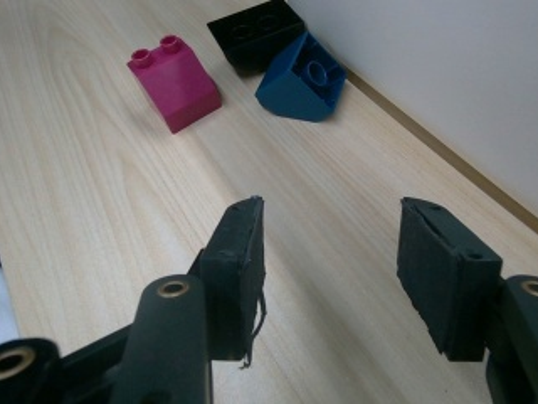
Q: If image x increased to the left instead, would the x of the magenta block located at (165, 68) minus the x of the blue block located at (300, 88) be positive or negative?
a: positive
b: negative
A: a
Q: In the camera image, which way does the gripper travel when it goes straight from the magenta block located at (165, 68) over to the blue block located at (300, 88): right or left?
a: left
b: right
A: b
